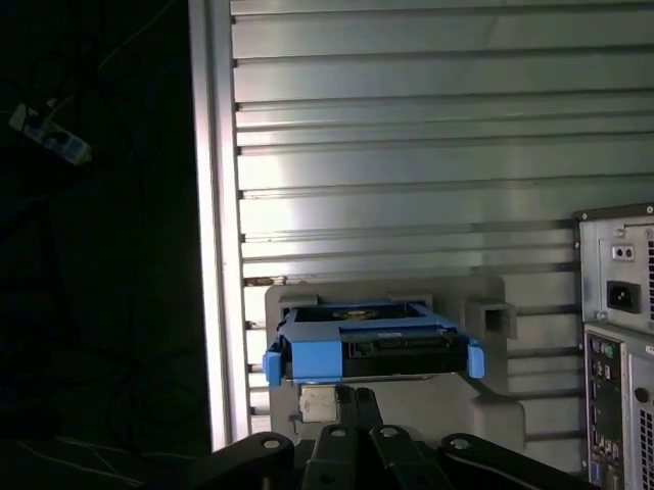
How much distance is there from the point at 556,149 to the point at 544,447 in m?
0.28

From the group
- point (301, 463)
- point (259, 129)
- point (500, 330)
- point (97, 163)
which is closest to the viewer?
point (301, 463)

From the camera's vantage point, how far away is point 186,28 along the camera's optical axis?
46.29 inches

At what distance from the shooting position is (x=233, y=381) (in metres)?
0.37

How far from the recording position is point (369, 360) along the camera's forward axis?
0.701 feet

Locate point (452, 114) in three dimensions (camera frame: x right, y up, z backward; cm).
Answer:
(11.4, 12.4, -36.7)

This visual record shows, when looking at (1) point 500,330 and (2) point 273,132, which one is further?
(2) point 273,132

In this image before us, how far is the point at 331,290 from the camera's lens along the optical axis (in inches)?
14.23

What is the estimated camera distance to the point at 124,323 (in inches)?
46.09

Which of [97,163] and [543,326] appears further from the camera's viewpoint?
[97,163]

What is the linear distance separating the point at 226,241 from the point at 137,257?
92.6 centimetres

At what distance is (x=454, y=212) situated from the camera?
0.37 meters

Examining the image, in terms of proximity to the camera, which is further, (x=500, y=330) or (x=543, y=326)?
(x=543, y=326)

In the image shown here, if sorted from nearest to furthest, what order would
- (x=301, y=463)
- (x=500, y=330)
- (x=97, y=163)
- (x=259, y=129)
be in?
(x=301, y=463) < (x=500, y=330) < (x=259, y=129) < (x=97, y=163)

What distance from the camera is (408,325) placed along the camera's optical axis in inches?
9.54

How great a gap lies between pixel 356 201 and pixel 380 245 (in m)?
0.05

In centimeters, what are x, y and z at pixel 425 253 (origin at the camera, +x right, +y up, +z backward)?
(9.0, -0.3, -36.9)

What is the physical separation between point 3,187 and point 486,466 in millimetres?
1433

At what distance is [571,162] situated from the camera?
37.0 cm

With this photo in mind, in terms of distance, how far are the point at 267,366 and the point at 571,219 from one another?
318 millimetres

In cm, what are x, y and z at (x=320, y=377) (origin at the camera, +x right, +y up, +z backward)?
(-0.4, -6.6, -20.9)

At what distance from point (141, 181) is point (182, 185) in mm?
119

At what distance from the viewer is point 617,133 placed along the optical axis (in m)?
0.37
